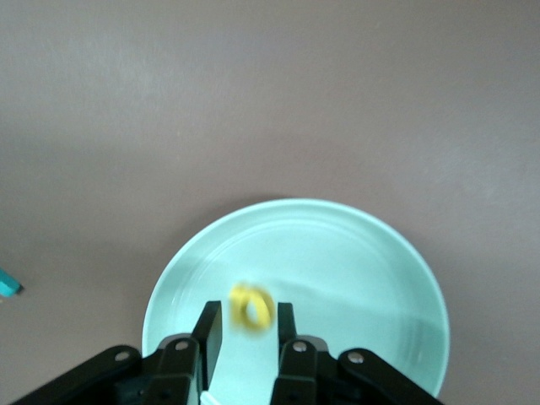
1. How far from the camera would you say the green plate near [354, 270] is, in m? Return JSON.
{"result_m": 0.223}
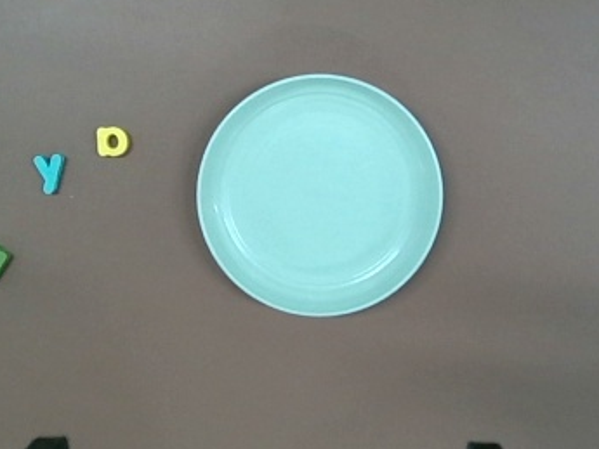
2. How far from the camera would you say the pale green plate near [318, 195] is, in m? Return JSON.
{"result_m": 0.562}
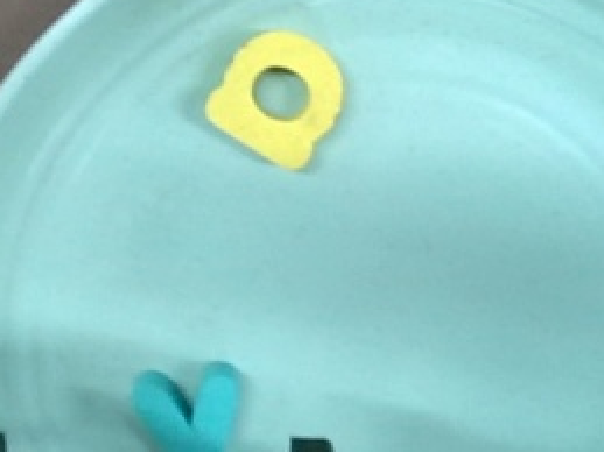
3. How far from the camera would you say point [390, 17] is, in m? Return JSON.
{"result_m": 0.181}
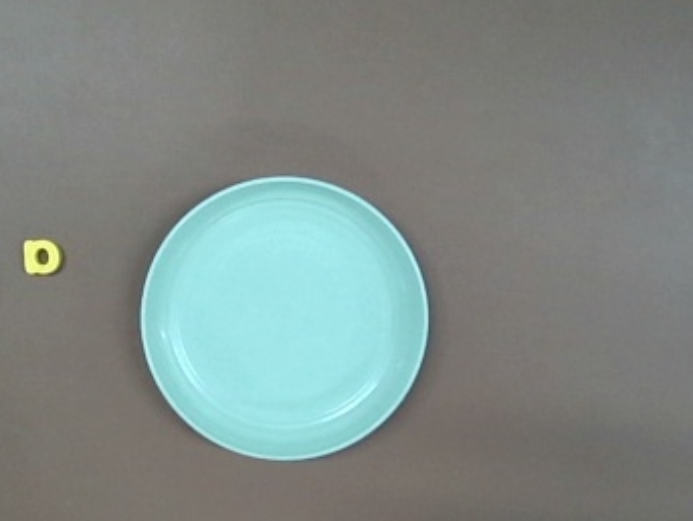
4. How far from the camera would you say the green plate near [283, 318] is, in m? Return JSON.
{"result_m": 0.557}
